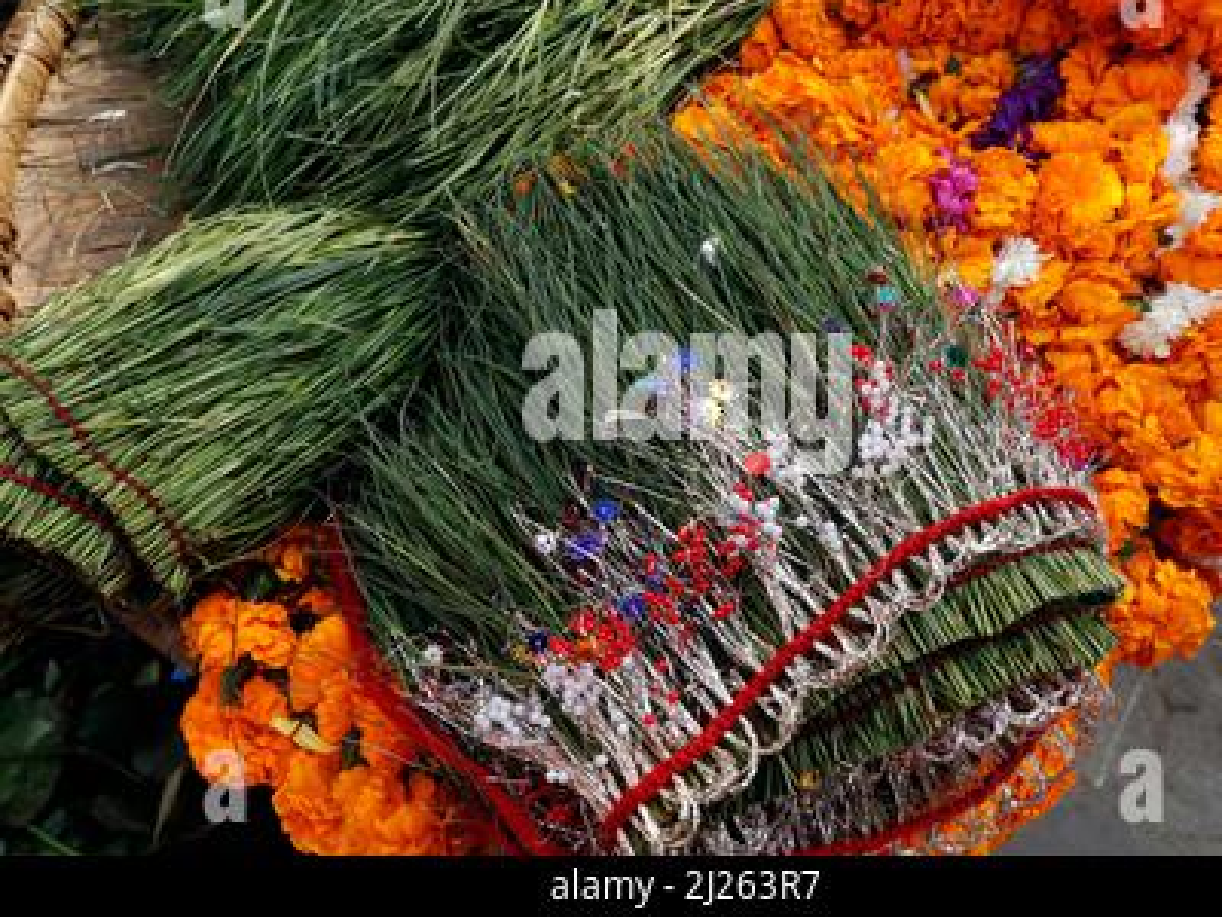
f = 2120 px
how far is it the floral offering bundle at (725, 527) to the red thread at (811, 640)
(Unit: cm) Leave out the unit. Answer: 6.8
What depth does the camera see the tied bundle of stems at (676, 285) at in cm? Leave out the unit. Answer: 105.8
Estimate how far from the lens the red thread at (811, 640) is. (Unit: cm) Leave out the unit. Answer: 96.9
Tell me how far into the scene the floral offering bundle at (725, 527) sits, measured from the camera. (Unit: cm) Leave out the unit. Answer: 99.1
Which one is closer to the lens, pixel (908, 591) or pixel (603, 38), in this image? Answer: pixel (908, 591)
Pixel (551, 337) — depth in cm? Leave out the unit. Answer: 104.9
Give me the depth of pixel (804, 551). (Unit: cm) Leave out the unit. Answer: 99.2
